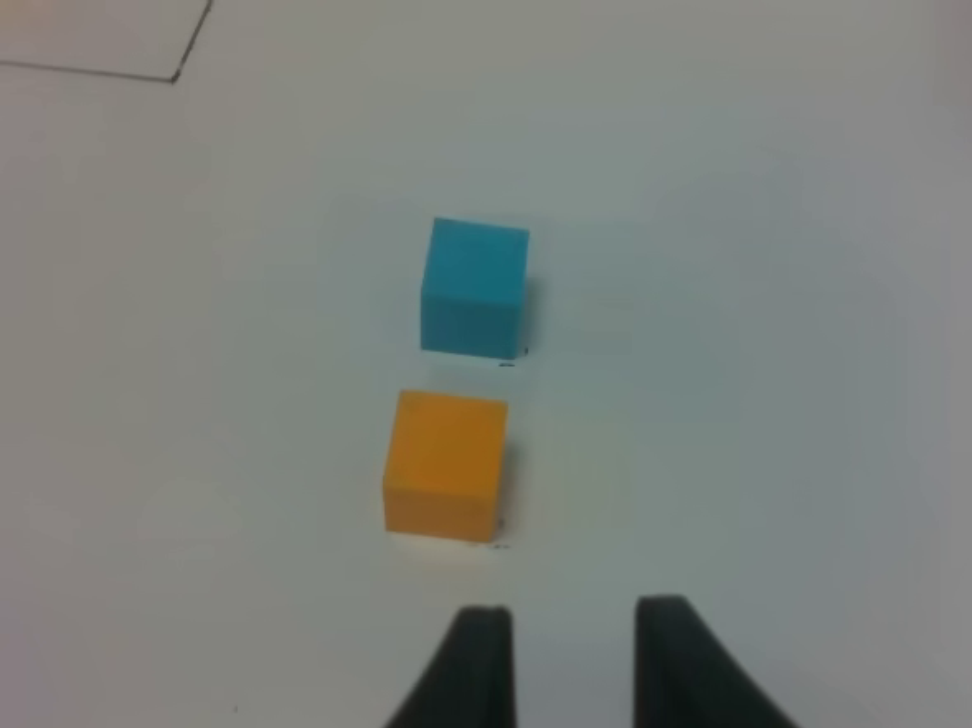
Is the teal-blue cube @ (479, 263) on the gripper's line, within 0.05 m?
yep
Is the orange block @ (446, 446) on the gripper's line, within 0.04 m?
nope
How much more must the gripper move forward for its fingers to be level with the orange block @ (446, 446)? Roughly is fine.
It's 22 cm.
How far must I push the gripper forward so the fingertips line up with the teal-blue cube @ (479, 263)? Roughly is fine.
29 cm in the pointing direction.
